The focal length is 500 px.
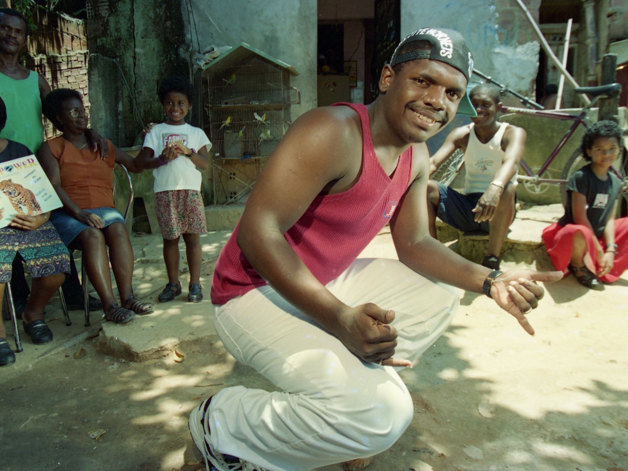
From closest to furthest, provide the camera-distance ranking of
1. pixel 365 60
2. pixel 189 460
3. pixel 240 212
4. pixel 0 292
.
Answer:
pixel 189 460
pixel 0 292
pixel 240 212
pixel 365 60

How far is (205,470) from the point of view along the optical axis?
6.27ft

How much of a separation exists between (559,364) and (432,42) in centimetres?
208

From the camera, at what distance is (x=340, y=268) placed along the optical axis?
199 cm

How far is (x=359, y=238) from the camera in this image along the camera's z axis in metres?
1.92

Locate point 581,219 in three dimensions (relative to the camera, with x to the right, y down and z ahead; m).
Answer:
(2.11, -0.13, 4.05)

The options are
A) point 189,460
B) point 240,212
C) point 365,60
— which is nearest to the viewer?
point 189,460

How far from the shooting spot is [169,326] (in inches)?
123

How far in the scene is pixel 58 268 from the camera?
305 cm

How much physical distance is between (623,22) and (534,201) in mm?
3354

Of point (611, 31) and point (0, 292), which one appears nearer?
point (0, 292)

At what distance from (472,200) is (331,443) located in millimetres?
3154

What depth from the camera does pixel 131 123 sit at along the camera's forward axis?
680cm

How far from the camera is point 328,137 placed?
159 cm

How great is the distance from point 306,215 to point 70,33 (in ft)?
26.1

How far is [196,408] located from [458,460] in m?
1.05

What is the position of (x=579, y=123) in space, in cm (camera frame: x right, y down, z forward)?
(273, -115, 529)

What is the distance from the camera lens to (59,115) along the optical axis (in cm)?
343

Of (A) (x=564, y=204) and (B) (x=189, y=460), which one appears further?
(A) (x=564, y=204)

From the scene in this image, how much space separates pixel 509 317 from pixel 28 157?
3379 mm

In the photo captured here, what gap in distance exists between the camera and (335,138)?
160 centimetres

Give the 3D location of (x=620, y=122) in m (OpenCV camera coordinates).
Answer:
(3.05, -1.13, 5.12)

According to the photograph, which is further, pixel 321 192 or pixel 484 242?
pixel 484 242
